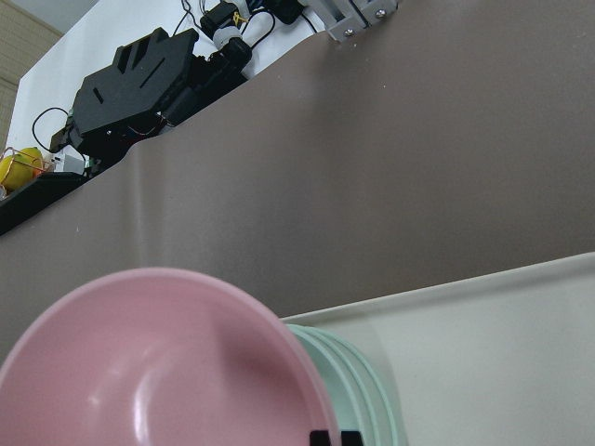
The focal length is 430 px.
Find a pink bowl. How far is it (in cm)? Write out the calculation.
Position in the image: (153, 357)
Edge pixels: (8, 357), (308, 357)
Size in pixels = 308 - 8 = 300 px
Real size ~ 13.5 cm
Depth = focal length * real size / size in pixels = 430 * 13.5 / 300 = 19.4 cm
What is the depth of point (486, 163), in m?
0.309
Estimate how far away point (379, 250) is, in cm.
34.0
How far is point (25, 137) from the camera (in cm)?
121.4
